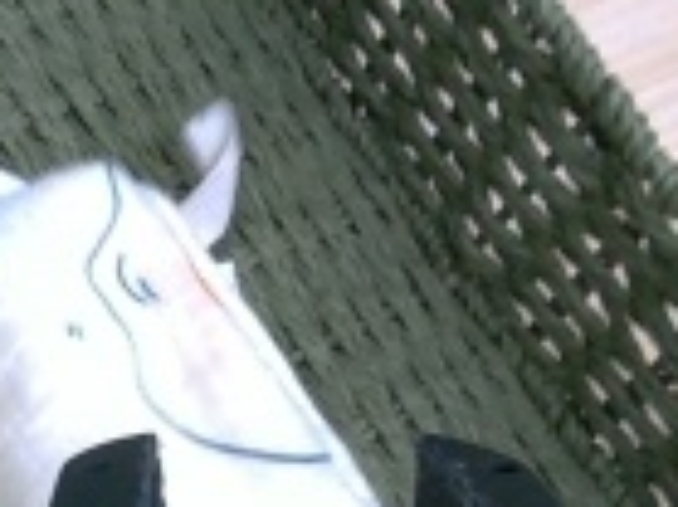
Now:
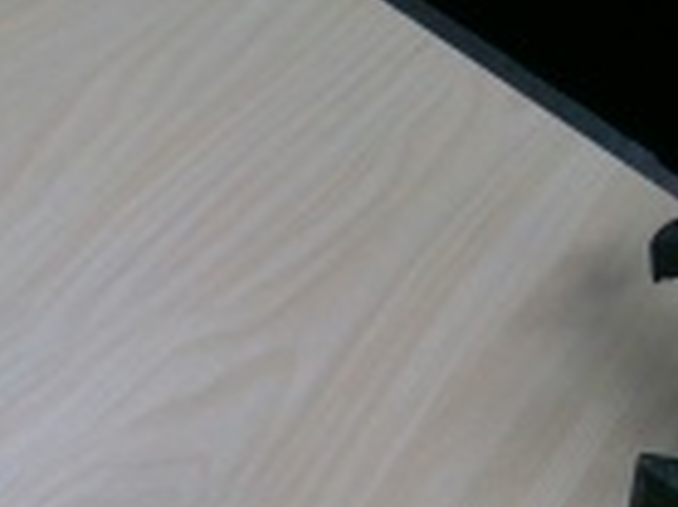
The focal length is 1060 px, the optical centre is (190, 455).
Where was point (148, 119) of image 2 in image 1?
out of view
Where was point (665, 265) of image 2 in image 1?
out of view
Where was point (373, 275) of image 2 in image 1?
out of view
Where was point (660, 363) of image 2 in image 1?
out of view
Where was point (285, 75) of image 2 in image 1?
out of view
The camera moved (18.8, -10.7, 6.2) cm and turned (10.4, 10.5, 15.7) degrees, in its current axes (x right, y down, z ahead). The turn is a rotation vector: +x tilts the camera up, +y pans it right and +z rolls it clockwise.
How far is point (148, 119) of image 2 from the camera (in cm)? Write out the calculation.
Same point in image 1: out of view, so can't triangulate
Depth by eye ≈ 40.5 cm
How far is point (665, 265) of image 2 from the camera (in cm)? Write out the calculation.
Same point in image 1: out of view, so can't triangulate
Depth by eye ≈ 37.3 cm
